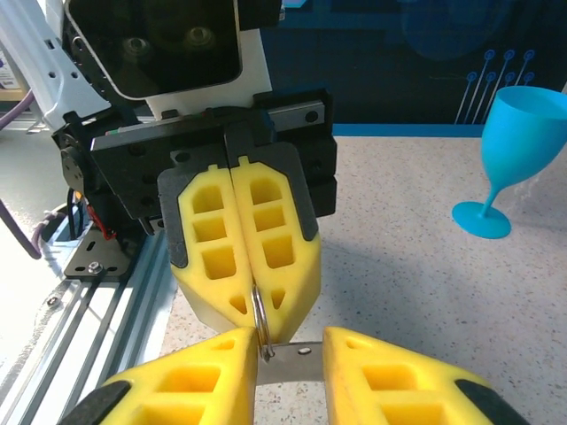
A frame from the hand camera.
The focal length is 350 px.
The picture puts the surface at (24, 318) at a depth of 34.1 centimeters.
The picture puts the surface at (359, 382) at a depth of 6.3 centimeters.
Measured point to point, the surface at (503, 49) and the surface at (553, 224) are 35.3 centimeters apart.
